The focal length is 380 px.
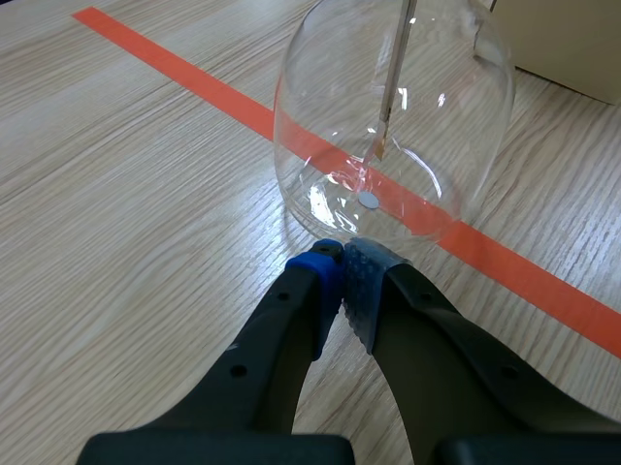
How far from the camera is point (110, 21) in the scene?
0.297m

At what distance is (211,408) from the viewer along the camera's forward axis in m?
0.070

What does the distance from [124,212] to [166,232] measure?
0.027 m

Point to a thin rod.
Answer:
[392,85]

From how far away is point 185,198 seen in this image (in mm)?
199

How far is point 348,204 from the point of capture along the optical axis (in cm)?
21.8

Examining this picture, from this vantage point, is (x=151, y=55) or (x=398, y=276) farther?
(x=151, y=55)

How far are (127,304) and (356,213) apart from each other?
124 mm

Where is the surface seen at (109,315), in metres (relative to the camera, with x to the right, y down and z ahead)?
(-0.089, 0.032, 0.164)

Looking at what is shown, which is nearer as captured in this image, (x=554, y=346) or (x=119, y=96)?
(x=554, y=346)

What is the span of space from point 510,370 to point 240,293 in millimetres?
116

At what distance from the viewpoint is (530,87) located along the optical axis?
24.8cm

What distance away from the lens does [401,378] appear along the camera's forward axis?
0.380 feet

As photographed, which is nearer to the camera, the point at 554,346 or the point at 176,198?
the point at 554,346

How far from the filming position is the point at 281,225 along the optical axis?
190mm

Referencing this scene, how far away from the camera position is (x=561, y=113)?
0.234 meters

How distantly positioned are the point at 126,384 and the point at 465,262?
154 mm

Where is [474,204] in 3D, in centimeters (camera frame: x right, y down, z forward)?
(8.3, -1.9, 19.7)
